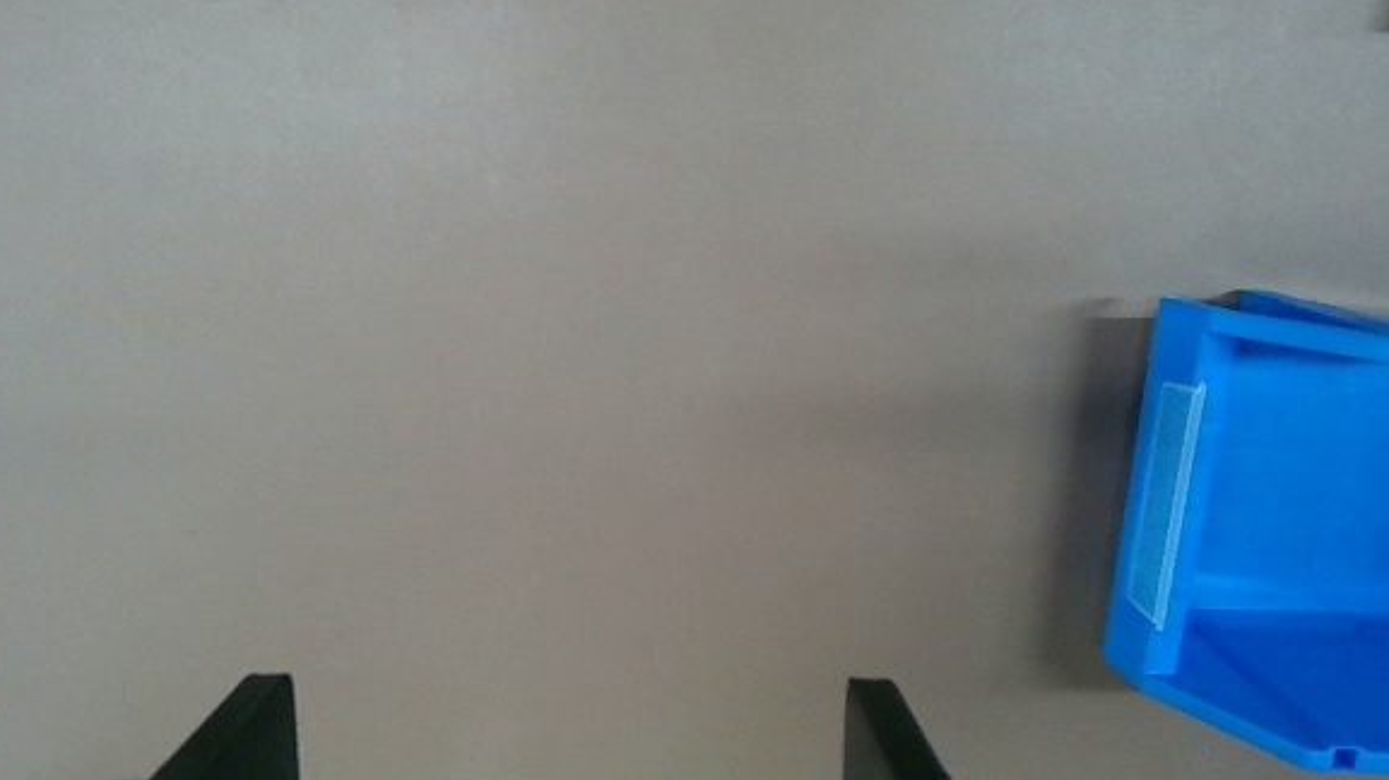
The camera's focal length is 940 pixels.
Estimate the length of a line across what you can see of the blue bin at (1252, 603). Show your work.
True size ≈ 26.6 cm
Edges: (1249, 292), (1249, 740)
Size in the image = 740 - 292 = 448 px
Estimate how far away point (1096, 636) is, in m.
0.64
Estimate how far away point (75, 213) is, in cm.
61.0
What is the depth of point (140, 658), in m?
0.69
